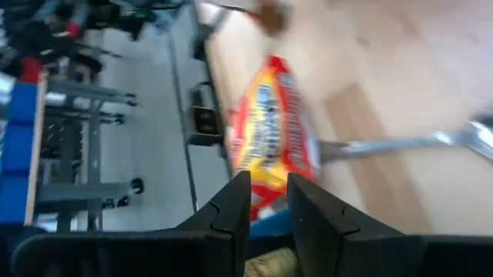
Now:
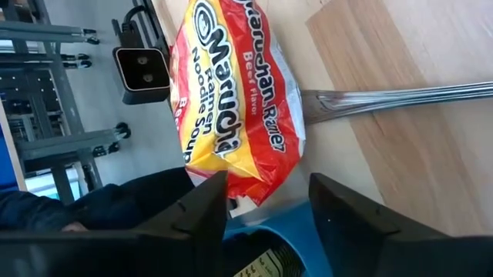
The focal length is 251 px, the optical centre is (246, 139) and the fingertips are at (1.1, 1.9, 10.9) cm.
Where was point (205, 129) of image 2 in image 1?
[256, 155]
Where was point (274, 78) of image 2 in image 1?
[301, 130]
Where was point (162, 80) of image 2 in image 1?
[216, 131]
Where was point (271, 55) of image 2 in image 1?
[301, 118]
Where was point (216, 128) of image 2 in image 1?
[265, 154]
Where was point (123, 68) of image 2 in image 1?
[195, 118]
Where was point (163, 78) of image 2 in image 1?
[217, 129]
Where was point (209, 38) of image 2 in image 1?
[265, 103]
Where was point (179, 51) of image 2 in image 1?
[241, 110]
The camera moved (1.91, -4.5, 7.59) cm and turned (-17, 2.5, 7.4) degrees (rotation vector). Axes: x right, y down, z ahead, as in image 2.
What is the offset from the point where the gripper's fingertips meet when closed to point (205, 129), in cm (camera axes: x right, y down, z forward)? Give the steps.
Match in image 1: (256, 155)
Lens distortion: small
Without the rotation = (256, 155) rotated by (17, -2.5, -7.4) degrees = (242, 79)
Parallax in y = 79 - 129 = -50 px
Pixels from centre = 79 - 139 = -60 px
Depth = (focal length * move down - pixels from centre * move ahead) / parallax = (251 * (-4.5) - (-60) * 7.59) / (-50) = (-1129.5 - (-455.4)) / (-50) = -674.1 / (-50) = 13.5 cm
Right of the camera = (x - centre x) * depth / focal length = (205 - 246) * 13.5 / 251 = -2.2 cm
Down from the camera = (y - centre y) * depth / focal length = (129 - 139) * 13.5 / 251 = -0.5 cm
Offset = (right, down, depth) - fingertips = (-2.2, -0.5, 13.5) - (1.1, 1.9, 10.9) = (-3.3, -2.4, 2.6) cm
Between the fingers? no
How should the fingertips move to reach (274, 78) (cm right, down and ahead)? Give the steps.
Match in image 1: (301, 130)
Lens distortion: small
Without the rotation = (301, 130) rotated by (17, -2.5, -7.4) degrees = (286, 46)
Parallax in y = 46 - 78 = -32 px
Pixels from centre = 46 - 139 = -93 px
Depth = (focal length * move down - pixels from centre * move ahead) / parallax = (251 * (-4.5) - (-93) * 7.59) / (-32) = (-1129.5 - (-705.87)) / (-32) = -423.63 / (-32) = 13.2 cm
Right of the camera = (x - centre x) * depth / focal length = (274 - 246) * 13.2 / 251 = 1.5 cm
Down from the camera = (y - centre y) * depth / focal length = (78 - 139) * 13.2 / 251 = -3.2 cm
Offset = (right, down, depth) - fingertips = (1.5, -3.2, 13.2) - (1.1, 1.9, 10.9) = (0.4, -5.1, 2.3) cm
Between the fingers? no
